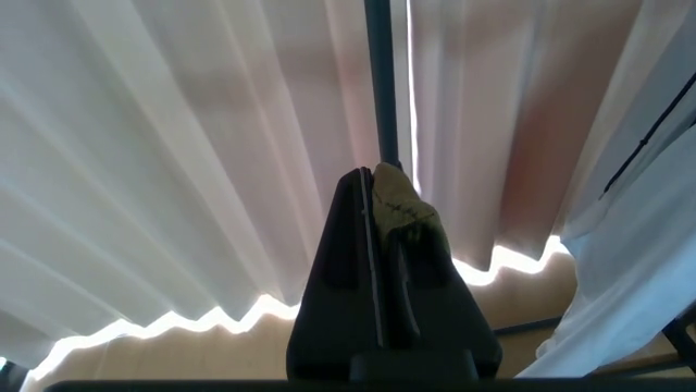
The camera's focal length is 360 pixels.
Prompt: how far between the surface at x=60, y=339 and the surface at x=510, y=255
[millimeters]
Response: 1415 mm

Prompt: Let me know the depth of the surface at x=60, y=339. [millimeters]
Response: Roughly 1062 mm.

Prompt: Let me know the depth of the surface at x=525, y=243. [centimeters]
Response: Around 101.4 cm.

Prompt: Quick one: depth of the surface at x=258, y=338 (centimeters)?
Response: I'd estimate 111.1 cm.

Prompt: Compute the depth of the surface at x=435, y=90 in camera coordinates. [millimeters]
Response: Roughly 556 mm.

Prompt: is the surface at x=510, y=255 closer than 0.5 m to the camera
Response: No.

